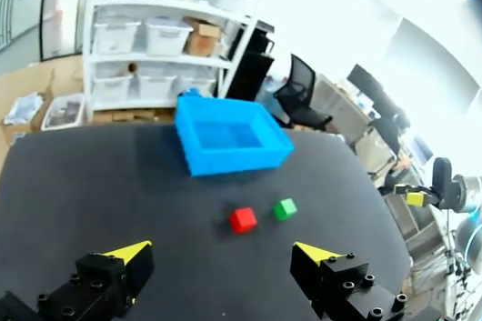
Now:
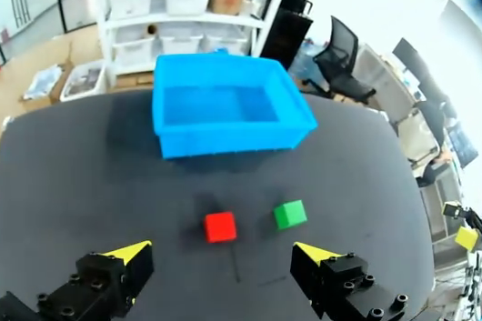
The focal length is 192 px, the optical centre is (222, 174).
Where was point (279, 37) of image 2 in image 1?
[243, 76]
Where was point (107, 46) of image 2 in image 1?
[88, 80]
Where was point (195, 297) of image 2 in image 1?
[234, 274]
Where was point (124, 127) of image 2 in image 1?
[151, 151]
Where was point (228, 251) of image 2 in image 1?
[249, 237]
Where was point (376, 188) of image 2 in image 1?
[340, 191]
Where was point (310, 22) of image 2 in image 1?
[271, 60]
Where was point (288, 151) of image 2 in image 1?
[273, 168]
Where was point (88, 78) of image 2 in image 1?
[67, 111]
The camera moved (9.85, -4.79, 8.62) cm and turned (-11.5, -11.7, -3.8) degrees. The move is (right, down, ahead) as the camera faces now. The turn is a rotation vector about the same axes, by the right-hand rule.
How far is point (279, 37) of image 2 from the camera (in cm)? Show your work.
In image 1: (243, 76)
Lens distortion: too large to triangulate
Depth by eye ≈ 122.8 cm
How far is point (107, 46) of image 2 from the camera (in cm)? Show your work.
In image 1: (88, 80)
Lens distortion: too large to triangulate
Depth by eye ≈ 92.1 cm
